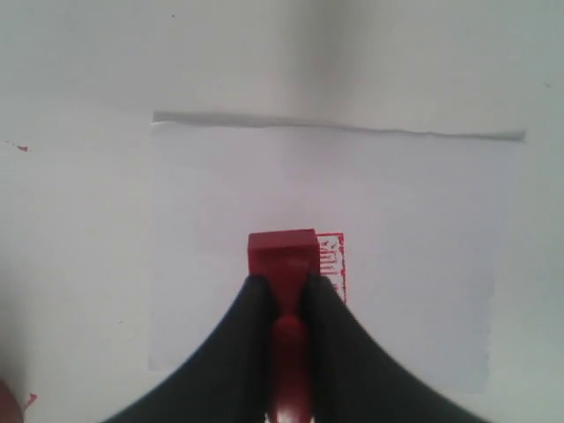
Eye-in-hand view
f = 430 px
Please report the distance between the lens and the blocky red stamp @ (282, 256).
11.6 centimetres.
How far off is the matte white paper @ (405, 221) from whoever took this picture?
16.6 centimetres.
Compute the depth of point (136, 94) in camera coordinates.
15.8 centimetres.
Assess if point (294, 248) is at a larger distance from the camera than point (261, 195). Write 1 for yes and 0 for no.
0
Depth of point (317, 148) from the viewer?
16.3 centimetres.
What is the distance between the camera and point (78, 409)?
18.3 centimetres.
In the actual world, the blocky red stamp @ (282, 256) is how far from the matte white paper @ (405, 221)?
6.9 centimetres.
